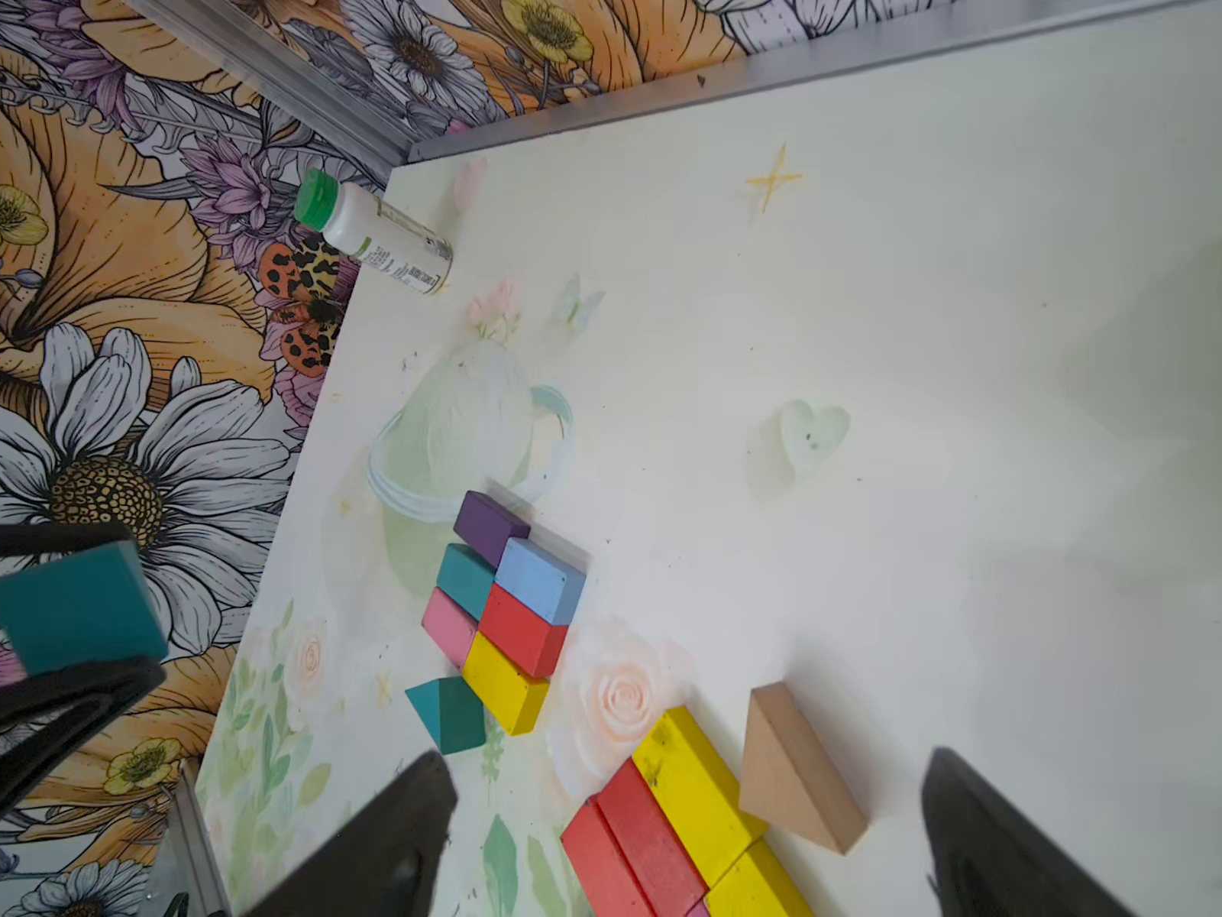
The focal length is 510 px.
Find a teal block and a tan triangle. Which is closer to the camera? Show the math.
Teal block: at (446, 701), depth ≈ 31.5 cm
Tan triangle: at (792, 788), depth ≈ 18.2 cm
Compare the depths: 18.2 < 31.5
Answer: tan triangle
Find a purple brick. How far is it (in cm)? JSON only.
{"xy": [486, 523], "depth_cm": 33.8}
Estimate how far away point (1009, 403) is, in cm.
19.1
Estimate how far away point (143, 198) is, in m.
0.483
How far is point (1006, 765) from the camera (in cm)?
17.2
